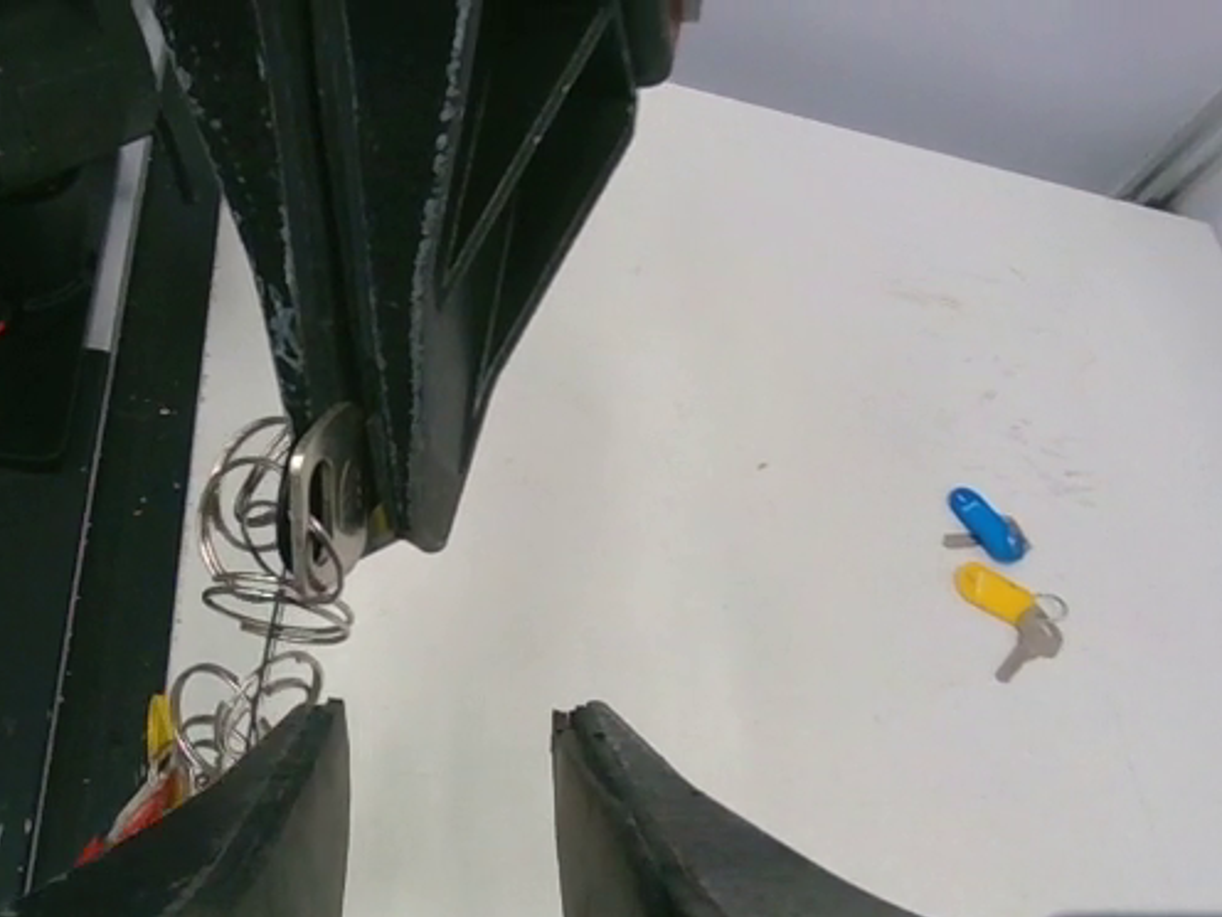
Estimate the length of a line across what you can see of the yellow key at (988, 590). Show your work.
True size ≈ 4.0 cm
Edges: (957, 572), (1025, 611)
Apparent size = √((1025 − 957)² + (611 − 572)²) = 78 px
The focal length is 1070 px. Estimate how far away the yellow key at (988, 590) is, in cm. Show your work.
Distance = focal length × true size / apparent size = 1070 × 4.0 / 78 = 54.9 cm
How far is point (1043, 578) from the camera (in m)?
0.55
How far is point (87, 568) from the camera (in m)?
0.41
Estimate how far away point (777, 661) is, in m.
0.48
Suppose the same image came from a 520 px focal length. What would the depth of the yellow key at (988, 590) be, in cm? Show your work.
Distance = focal length × true size / apparent size = 520 × 4.0 / 78 = 26.7 cm
